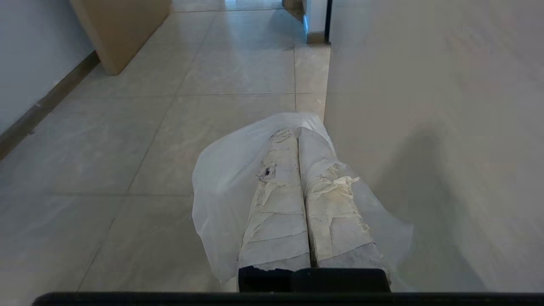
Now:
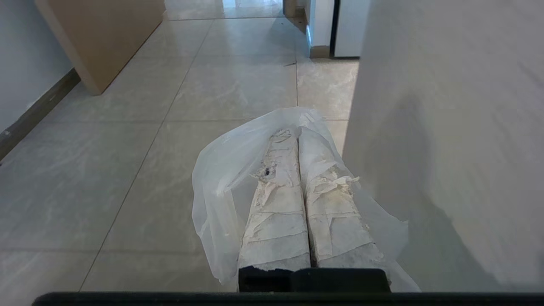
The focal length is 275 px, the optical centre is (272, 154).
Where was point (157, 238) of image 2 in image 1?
[174, 184]
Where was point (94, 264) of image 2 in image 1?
[122, 203]
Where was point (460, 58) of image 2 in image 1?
out of view
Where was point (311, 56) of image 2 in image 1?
[308, 41]
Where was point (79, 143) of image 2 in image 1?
[101, 114]
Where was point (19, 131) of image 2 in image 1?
[48, 104]
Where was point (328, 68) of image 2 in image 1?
[323, 51]
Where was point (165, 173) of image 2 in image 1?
[179, 136]
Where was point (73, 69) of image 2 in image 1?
[94, 52]
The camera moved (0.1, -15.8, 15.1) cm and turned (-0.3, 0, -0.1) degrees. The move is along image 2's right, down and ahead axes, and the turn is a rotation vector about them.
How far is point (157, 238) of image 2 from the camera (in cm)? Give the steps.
Match in image 1: (174, 184)
Lens distortion: small
Corrected for the turn = (174, 184) rotated by (0.3, 0, 0.1) degrees = (174, 182)
Shift in y = 182 - 238 = -56 px
Pixels from centre = 182 - 154 = 28 px
Depth = (focal length * move down - pixels from centre * move ahead) / shift = (275 * (-15.8) - 28 * 15.1) / (-56) = (-4345 - 422.8) / (-56) = -4767.8 / (-56) = 85.1 cm
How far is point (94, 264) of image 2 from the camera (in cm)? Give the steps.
Match in image 1: (122, 203)
Lens distortion: small
Corrected for the turn = (122, 203) rotated by (0.3, 0, 0.1) degrees = (122, 201)
Shift in y = 201 - 264 = -63 px
Pixels from centre = 201 - 154 = 47 px
Depth = (focal length * move down - pixels from centre * move ahead) / shift = (275 * (-15.8) - 47 * 15.1) / (-63) = (-4345 - 709.7) / (-63) = -5054.7 / (-63) = 80.2 cm
